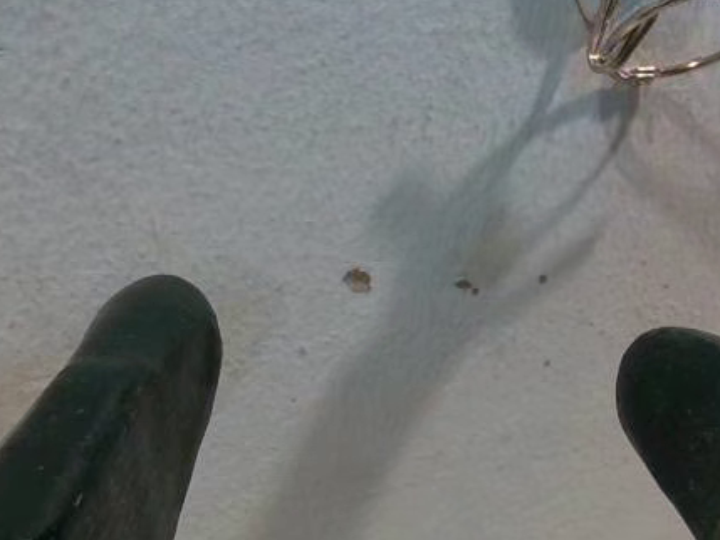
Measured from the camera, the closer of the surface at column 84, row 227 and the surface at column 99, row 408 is the surface at column 99, row 408.
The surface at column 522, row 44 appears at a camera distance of 174 mm.
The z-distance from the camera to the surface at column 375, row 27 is 159 mm.
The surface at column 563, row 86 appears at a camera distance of 183 mm.
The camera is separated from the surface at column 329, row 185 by 171 mm.
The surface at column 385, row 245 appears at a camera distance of 185 mm.
